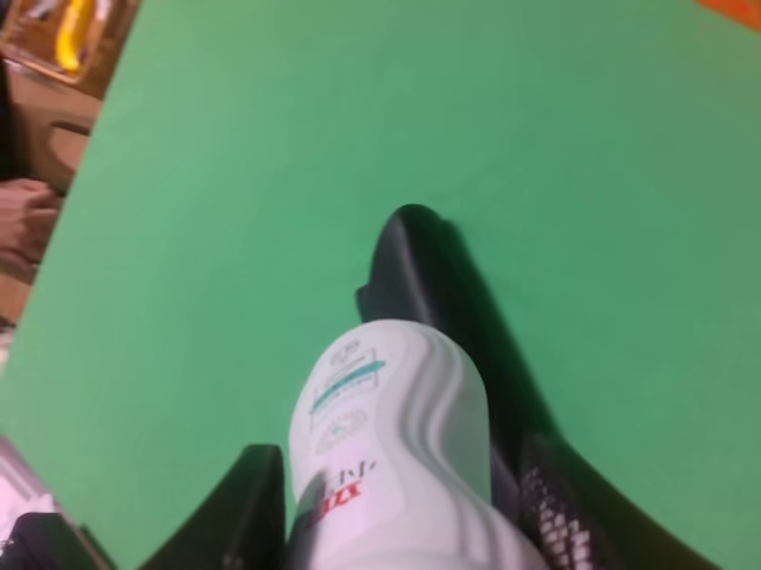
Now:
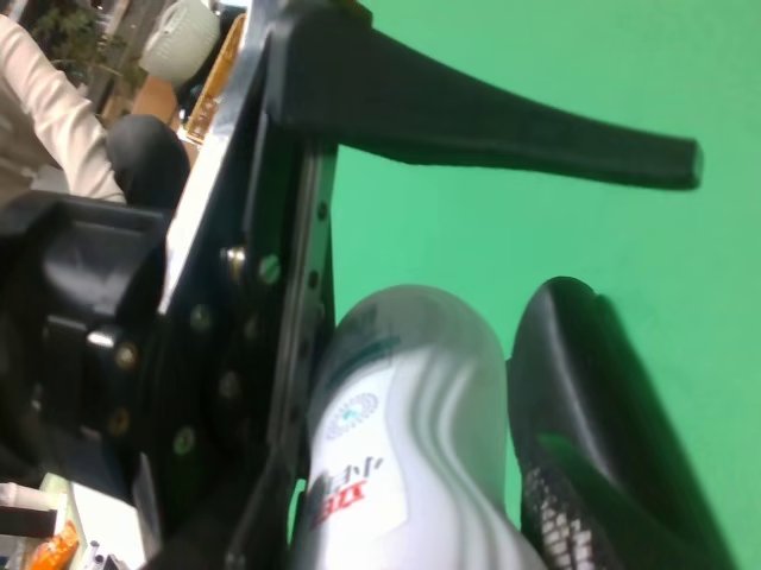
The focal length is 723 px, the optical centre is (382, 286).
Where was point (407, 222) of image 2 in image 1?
[259, 152]
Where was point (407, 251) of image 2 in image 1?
[261, 182]
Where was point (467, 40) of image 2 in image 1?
out of view
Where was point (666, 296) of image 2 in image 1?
[504, 220]
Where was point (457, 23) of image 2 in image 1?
out of view
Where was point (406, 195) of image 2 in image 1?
[256, 124]
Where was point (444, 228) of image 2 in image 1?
[297, 158]
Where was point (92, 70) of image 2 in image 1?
out of view
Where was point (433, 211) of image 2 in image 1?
[285, 141]
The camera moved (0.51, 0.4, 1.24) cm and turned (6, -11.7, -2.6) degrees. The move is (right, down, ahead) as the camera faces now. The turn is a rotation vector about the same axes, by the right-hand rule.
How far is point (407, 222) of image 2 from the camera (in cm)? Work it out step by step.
In image 1: (259, 152)
Lens distortion: small
Corrected for the turn = (259, 152) rotated by (-6, 11.7, 2.6) degrees = (413, 229)
Parallax in y = 229 − 222 = 7 px, too small to triangulate
Depth ≈ 50.8 cm
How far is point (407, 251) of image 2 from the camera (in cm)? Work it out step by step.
In image 1: (261, 182)
Lens distortion: small
Corrected for the turn = (261, 182) rotated by (-6, 11.7, 2.6) degrees = (413, 258)
Parallax in y = 258 − 251 = 7 px, too small to triangulate
Depth ≈ 49.7 cm
